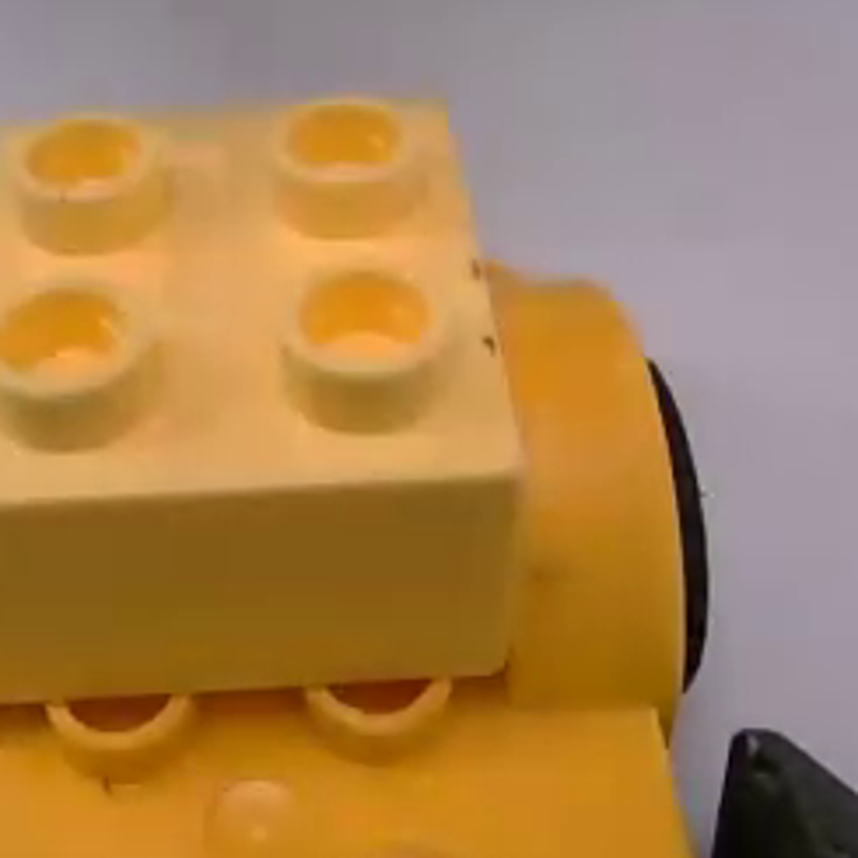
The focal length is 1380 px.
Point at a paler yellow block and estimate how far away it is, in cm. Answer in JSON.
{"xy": [229, 583], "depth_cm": 7.4}
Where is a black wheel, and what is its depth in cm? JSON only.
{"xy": [691, 530], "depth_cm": 9.4}
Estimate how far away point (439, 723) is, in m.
0.083
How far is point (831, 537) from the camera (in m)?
0.116
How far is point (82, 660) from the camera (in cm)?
7.8
